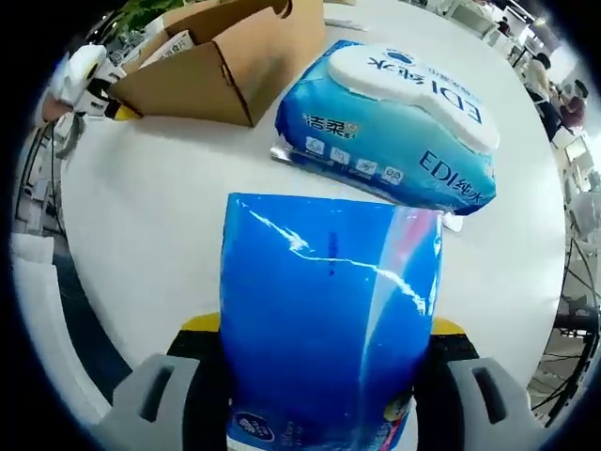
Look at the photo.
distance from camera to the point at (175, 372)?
4 cm.

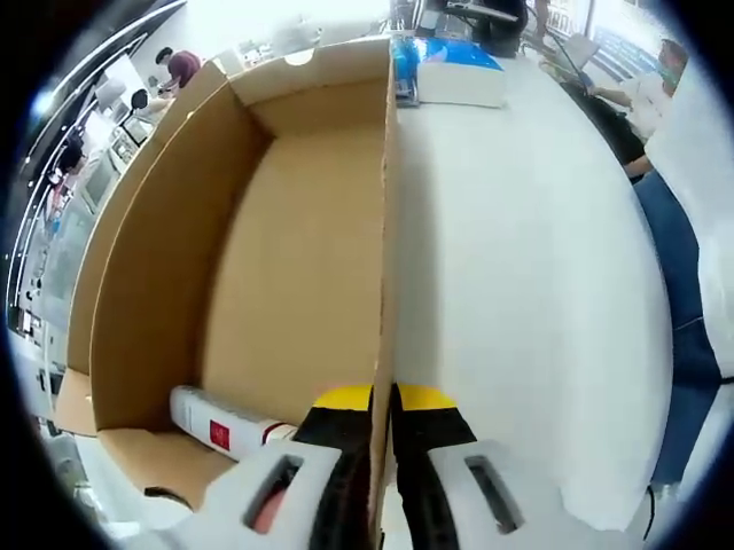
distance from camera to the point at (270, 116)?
18 cm.

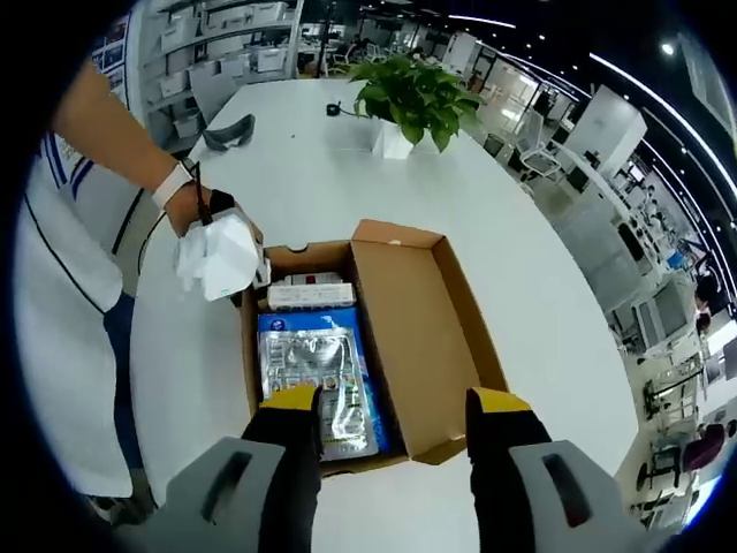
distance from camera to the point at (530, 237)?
62 cm.

